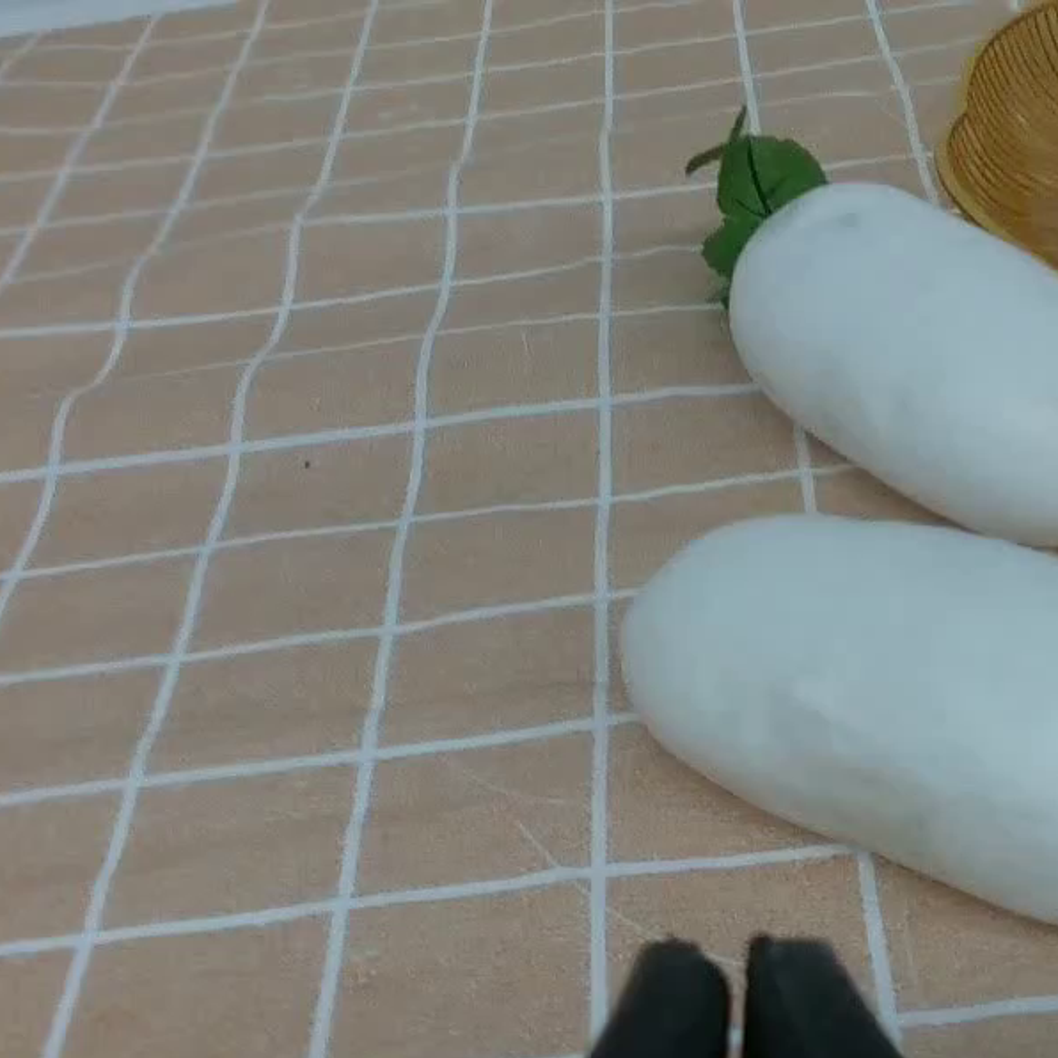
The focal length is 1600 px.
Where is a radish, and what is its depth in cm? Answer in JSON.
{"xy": [923, 343], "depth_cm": 33.3}
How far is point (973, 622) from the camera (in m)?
0.27
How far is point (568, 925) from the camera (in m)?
0.28
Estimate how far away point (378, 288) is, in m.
0.47
